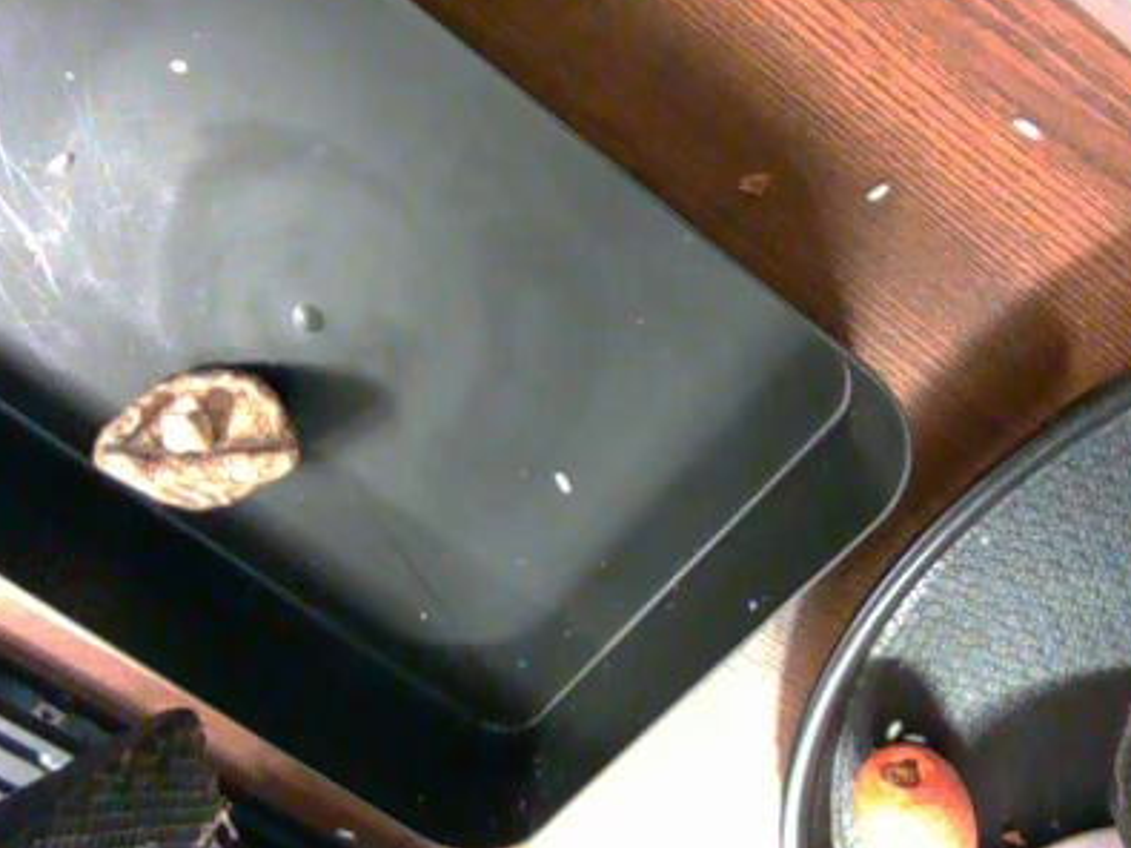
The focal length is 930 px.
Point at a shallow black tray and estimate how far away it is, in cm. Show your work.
Position in the image: (170, 141)
Edge pixels: (75, 620), (445, 34)
Size in pixels = sqrt((445 - 75)**2 + (620 - 34)**2) = 693 px
Actual size ~ 17.7 cm
Distance = focal length * actual size / size in pixels = 930 * 17.7 / 693 = 23.8 cm
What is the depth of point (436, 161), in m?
0.224
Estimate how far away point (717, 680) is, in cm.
28.4
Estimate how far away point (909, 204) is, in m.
0.220
